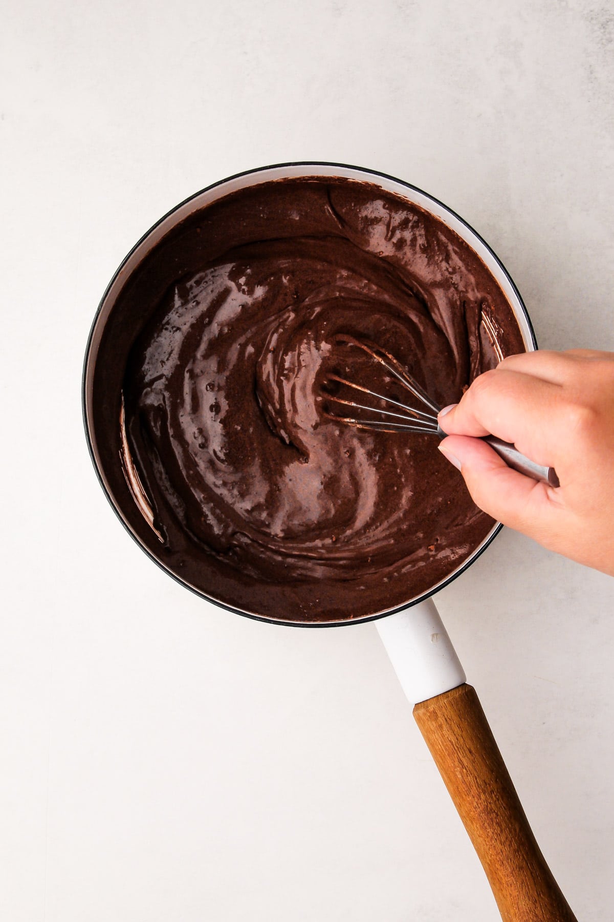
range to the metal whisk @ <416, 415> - 39.2 cm.
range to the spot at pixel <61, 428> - 41.7 cm.
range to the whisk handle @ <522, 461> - 29.9 cm.
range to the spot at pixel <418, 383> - 39.5 cm.
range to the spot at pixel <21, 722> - 42.4 cm.
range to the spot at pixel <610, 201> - 41.7 cm.
